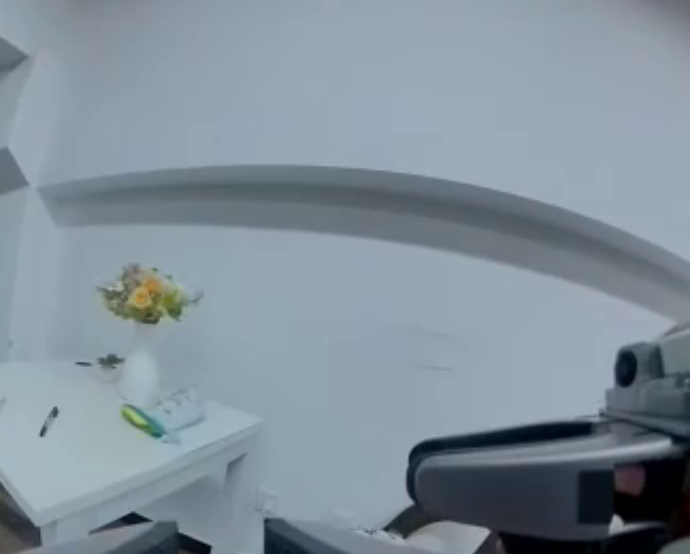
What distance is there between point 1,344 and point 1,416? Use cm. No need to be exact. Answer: 103 centimeters
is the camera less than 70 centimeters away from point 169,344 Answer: No
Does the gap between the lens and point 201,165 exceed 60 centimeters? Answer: Yes
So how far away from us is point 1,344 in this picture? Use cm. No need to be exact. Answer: 85 centimeters
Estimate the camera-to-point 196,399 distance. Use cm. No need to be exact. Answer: 60 centimeters
